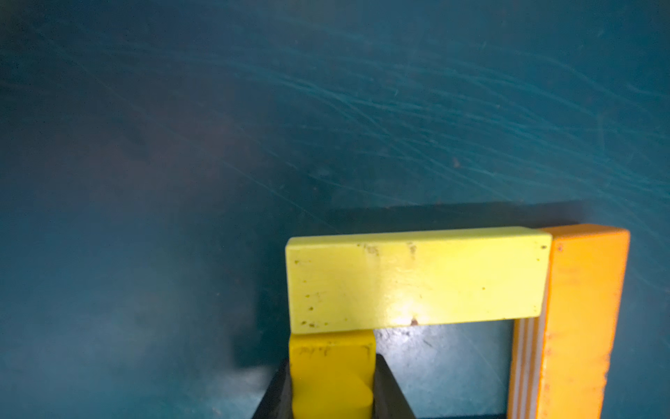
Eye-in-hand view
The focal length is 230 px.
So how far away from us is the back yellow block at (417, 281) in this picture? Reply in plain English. In this image, the depth of the back yellow block at (417, 281) is roughly 79 millimeters.
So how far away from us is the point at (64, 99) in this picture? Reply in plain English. In this image, the depth of the point at (64, 99) is roughly 74 millimeters.
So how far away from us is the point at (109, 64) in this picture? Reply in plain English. In this image, the depth of the point at (109, 64) is roughly 73 millimeters.
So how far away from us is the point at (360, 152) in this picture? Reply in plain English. In this image, the depth of the point at (360, 152) is roughly 82 millimeters.
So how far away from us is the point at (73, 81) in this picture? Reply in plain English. In this image, the depth of the point at (73, 81) is roughly 73 millimeters.
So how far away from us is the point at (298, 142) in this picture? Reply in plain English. In this image, the depth of the point at (298, 142) is roughly 80 millimeters.
